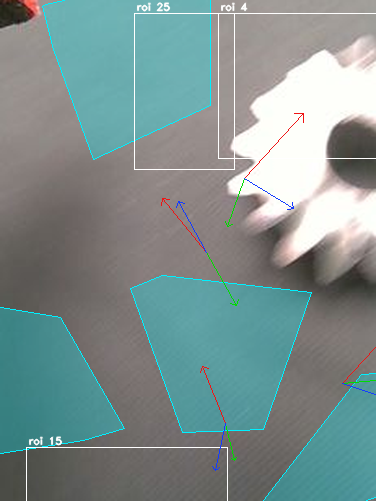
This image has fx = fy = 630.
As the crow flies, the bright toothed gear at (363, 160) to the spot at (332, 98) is 0.5 inches.
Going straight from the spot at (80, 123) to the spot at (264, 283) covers 2.4 inches.
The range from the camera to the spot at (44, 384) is 5.7 inches.
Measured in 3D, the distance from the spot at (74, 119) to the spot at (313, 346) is 3.1 inches.
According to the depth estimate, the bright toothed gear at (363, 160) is 4.5 inches from the camera.
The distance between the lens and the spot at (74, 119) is 6.1 inches.
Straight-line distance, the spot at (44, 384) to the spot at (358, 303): 2.9 inches.
